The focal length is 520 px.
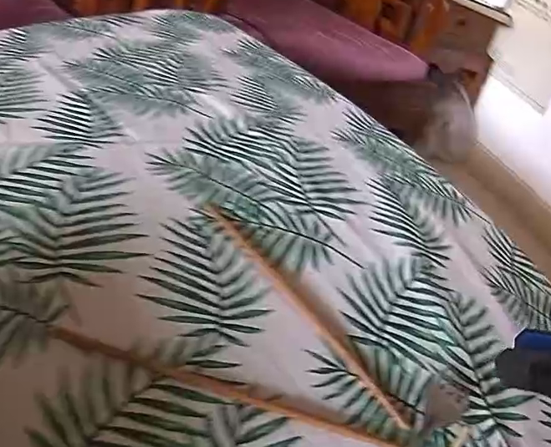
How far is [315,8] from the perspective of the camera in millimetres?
1383

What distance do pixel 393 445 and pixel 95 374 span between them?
16.8cm

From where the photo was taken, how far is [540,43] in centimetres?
155.1

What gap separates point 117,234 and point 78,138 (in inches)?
4.97

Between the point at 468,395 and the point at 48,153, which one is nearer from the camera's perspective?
the point at 468,395

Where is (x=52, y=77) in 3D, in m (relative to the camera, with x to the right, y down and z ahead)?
(-0.218, -0.161, 0.483)

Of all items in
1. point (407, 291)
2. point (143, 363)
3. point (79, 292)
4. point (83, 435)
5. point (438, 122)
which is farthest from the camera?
point (438, 122)

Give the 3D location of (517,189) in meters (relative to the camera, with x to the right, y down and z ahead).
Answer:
(0.893, -0.168, 1.758)

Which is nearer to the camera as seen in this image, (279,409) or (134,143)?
(279,409)

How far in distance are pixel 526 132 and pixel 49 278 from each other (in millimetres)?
1799

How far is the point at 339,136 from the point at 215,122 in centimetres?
13.3

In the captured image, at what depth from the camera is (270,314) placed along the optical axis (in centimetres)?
31.1

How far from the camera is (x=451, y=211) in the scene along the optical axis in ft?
1.600

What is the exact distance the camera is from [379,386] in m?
0.293

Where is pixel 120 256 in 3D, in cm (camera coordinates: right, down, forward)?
(-9.6, 2.0, 31.2)

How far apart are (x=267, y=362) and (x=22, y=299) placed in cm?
14.5

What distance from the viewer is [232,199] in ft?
1.284

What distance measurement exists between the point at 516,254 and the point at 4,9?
3.369 feet

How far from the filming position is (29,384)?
0.738 feet

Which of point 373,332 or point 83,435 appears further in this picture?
point 373,332

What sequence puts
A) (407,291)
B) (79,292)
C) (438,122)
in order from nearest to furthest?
1. (79,292)
2. (407,291)
3. (438,122)

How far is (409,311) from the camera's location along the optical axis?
35.5 cm

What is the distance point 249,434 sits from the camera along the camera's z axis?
24.4 cm
